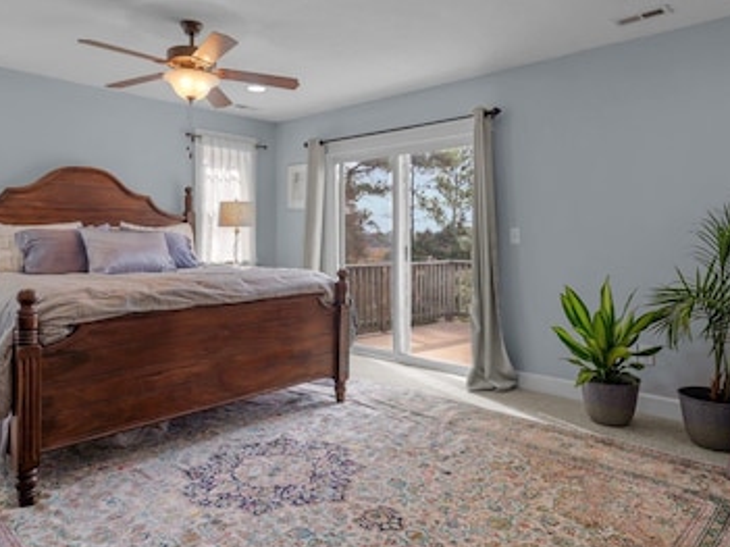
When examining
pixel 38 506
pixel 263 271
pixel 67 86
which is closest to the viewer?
pixel 38 506

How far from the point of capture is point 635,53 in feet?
12.0

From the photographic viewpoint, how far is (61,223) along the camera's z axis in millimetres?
4451

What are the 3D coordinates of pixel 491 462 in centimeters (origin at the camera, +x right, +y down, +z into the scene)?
(64, 94, 287)

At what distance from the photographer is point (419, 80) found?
459cm

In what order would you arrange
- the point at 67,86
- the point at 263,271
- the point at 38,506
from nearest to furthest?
the point at 38,506, the point at 263,271, the point at 67,86

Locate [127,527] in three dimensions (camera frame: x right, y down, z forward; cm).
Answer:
(-93, 99, 223)

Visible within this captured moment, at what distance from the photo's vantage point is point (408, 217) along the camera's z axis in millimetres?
5102

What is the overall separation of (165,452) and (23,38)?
9.19ft

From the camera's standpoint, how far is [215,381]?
10.5ft

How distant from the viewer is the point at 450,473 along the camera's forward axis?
9.01 ft

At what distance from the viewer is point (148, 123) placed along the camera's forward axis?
5.10 metres

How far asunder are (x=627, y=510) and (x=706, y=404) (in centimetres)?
102

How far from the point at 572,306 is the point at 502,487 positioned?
150 centimetres

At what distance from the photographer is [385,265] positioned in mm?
5534

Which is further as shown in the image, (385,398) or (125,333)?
(385,398)

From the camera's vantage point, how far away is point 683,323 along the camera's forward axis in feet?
10.1

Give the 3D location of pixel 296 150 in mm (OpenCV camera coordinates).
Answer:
(-746, -1339, 5965)

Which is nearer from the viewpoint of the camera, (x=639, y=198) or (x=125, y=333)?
(x=125, y=333)

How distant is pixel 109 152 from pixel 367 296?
9.14ft

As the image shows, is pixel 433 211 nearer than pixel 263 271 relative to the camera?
No

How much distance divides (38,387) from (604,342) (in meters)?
3.10

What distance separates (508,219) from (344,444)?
2220 millimetres
